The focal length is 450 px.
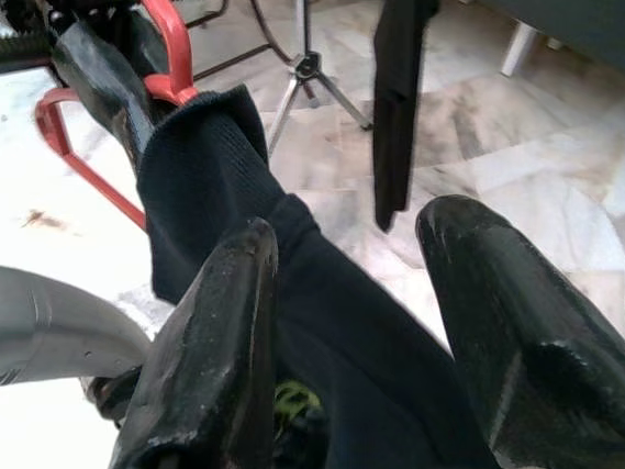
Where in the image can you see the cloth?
(330, 323)

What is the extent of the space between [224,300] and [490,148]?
3.789 feet

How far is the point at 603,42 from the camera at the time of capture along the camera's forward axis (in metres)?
0.961

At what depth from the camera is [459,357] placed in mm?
83

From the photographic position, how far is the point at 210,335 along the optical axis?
0.060 meters

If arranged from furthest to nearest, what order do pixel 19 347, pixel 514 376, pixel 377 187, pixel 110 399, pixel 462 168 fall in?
pixel 462 168, pixel 377 187, pixel 110 399, pixel 19 347, pixel 514 376

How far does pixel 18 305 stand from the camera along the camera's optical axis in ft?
1.043

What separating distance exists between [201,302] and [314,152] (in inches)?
42.00

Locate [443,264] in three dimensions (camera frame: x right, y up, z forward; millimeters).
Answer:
(25, -6, 86)

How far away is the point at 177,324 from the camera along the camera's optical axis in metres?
0.063

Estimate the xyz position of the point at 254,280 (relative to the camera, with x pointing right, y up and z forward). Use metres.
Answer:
(-0.009, -0.007, 0.071)

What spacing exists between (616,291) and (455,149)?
469 millimetres

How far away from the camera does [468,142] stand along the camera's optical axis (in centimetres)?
111.5

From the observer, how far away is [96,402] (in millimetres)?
441

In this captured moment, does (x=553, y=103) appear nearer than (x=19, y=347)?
No

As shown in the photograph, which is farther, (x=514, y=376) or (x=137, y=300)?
(x=137, y=300)

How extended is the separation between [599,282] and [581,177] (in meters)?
0.276

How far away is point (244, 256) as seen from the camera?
0.075 metres
